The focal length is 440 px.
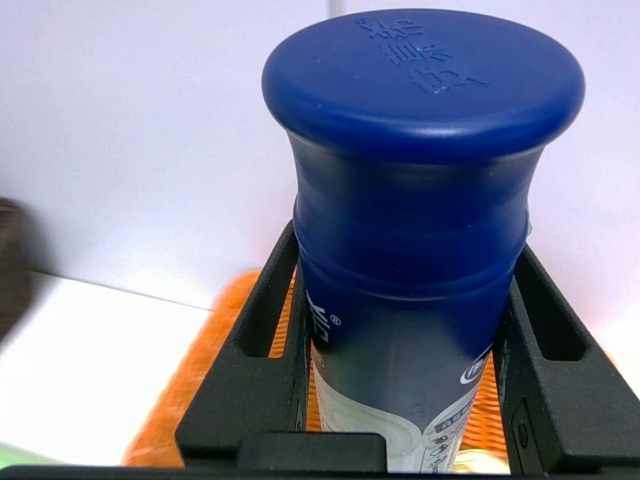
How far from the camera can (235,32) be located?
0.261 meters

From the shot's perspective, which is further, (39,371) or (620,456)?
(39,371)

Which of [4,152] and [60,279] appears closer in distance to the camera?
[4,152]

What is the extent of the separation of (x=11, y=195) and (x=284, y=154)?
0.292 m

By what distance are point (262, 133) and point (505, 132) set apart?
0.253m

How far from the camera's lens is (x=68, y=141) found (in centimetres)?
35.9

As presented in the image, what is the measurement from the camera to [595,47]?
203 millimetres

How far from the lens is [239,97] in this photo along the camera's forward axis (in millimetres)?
285

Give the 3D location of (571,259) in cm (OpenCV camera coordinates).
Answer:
(16.9, 1.3, 27.6)

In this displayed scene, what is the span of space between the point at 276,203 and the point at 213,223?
0.066 metres

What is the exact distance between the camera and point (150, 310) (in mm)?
469

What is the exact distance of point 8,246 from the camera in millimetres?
384

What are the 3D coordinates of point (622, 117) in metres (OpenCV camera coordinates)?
(0.160, -0.065, 0.217)

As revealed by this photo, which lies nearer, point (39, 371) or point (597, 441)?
point (597, 441)

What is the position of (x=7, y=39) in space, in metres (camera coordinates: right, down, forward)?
(-0.214, -0.138, 0.319)

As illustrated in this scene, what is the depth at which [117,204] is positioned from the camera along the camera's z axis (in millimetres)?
388

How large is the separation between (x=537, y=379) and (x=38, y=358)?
0.481 meters

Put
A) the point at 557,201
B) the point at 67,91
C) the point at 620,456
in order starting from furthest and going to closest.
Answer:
the point at 67,91, the point at 557,201, the point at 620,456

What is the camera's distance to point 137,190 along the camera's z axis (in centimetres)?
36.8

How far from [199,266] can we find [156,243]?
4.3 centimetres

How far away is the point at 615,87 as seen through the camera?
21.0 cm

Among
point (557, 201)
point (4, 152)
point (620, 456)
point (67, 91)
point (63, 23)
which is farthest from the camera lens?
point (4, 152)

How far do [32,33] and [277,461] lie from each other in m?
0.352
